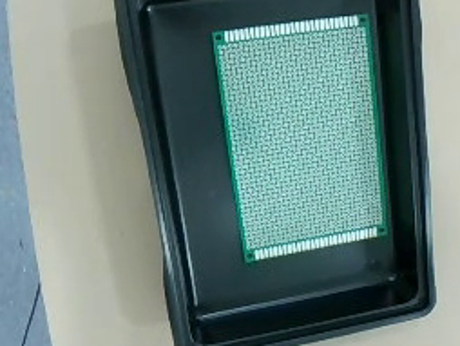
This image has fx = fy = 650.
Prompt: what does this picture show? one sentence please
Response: a green perforated circuit board lies in a black tray on a beige surface.

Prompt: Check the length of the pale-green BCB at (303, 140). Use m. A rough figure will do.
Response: 0.12

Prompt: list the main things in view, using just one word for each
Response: tray, board

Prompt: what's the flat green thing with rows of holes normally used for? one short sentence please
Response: it's used for mounting and soldering electronic parts to build circuits.

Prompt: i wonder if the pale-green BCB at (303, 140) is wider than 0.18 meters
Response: no

